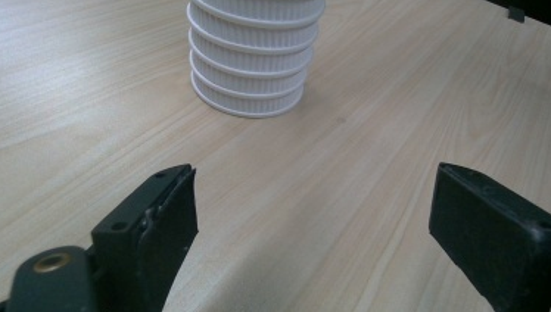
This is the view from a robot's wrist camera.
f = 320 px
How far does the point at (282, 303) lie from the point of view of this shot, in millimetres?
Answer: 133 millimetres.
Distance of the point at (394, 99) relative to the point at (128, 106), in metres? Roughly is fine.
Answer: 0.19 metres.
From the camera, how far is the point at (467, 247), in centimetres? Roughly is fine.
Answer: 8 centimetres.
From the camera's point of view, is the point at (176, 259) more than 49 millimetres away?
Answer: Yep.
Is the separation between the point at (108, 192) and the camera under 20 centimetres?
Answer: Yep.
